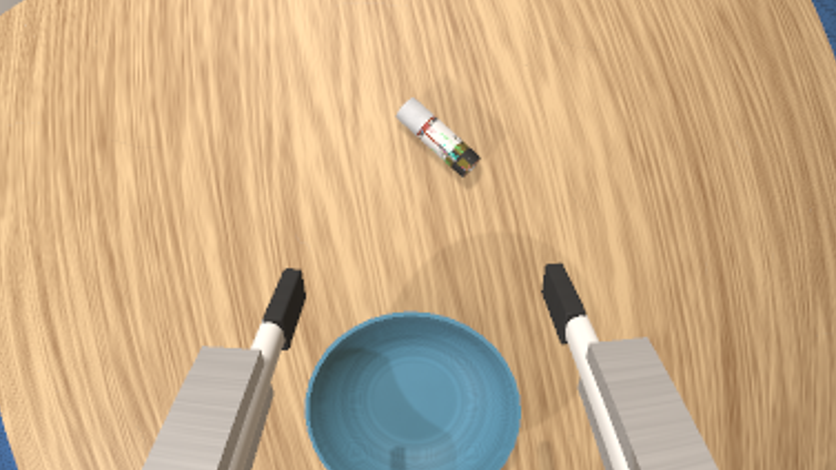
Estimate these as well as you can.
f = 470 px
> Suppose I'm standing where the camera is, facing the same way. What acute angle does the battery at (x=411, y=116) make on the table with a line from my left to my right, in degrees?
Around 43 degrees.
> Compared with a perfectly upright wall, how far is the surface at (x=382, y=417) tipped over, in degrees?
Around 88 degrees.
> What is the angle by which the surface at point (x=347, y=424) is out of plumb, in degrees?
Around 47 degrees.
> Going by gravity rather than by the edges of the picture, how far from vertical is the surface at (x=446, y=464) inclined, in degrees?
Around 45 degrees.
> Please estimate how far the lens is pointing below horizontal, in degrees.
Around 87 degrees.
